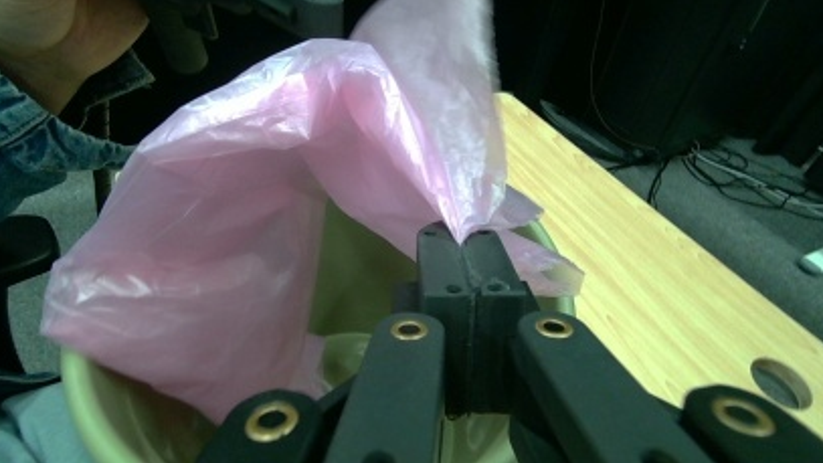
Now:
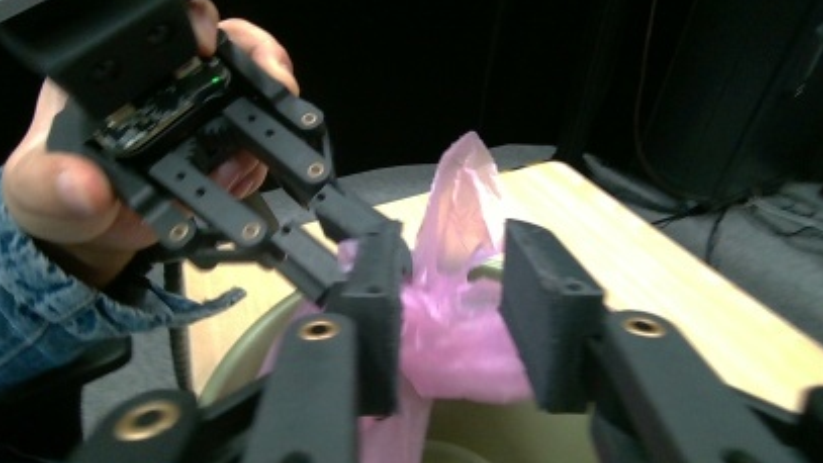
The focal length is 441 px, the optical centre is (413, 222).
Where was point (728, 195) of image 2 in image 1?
[672, 146]
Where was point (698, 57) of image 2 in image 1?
[653, 5]
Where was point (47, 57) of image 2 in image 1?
moved
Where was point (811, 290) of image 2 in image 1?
[735, 235]
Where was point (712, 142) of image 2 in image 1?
[661, 92]
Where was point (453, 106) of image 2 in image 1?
hidden
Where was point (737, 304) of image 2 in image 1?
[653, 222]
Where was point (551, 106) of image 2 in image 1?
[510, 50]
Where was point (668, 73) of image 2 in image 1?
[624, 21]
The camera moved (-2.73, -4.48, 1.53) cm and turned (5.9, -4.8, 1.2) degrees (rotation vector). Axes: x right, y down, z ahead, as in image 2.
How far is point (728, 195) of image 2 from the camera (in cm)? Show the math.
Same point in image 1: (672, 146)
Lens distortion: small
With the camera's turn undone = (672, 146) rotated by (-5.9, 4.8, -1.2) degrees = (719, 183)
Parallax in y = 183 - 195 = -12 px
Pixels from centre = 183 - 222 = -39 px
Depth = (focal length × move down - pixels from centre × move ahead) / parallax = (441 × (-4.48) - (-39) × 1.53) / (-12) = (-1975.68 - (-59.67)) / (-12) = -1916.01 / (-12) = 159.7 cm
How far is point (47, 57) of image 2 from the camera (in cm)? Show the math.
Same point in image 1: it moved, so can't triangulate
Estimated depth ≈ 12.6 cm
